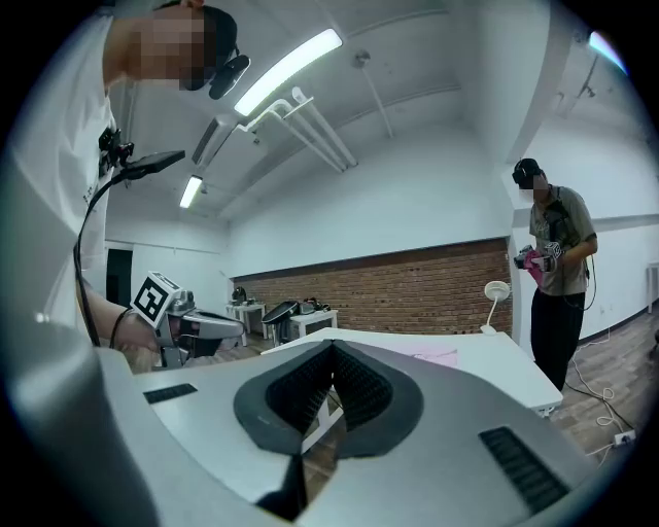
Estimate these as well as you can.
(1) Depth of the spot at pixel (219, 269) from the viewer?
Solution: 369 cm.
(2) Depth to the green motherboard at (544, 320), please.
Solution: Green motherboard not visible.
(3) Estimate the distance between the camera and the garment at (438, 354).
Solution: 54 cm.
